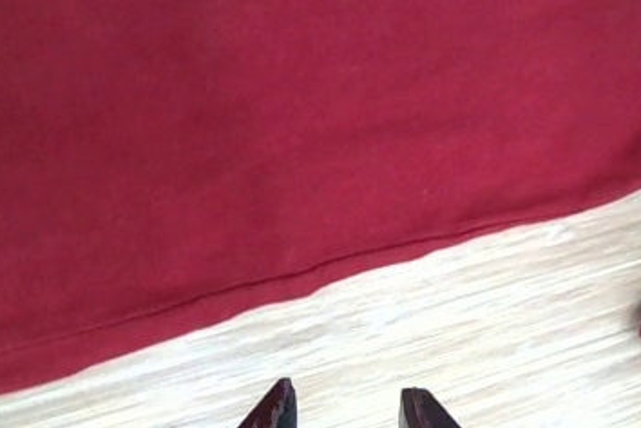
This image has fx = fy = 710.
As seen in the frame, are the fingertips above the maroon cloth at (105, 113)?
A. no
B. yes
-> A
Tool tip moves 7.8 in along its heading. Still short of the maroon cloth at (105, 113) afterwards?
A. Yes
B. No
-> B
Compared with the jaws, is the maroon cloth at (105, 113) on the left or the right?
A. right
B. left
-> B
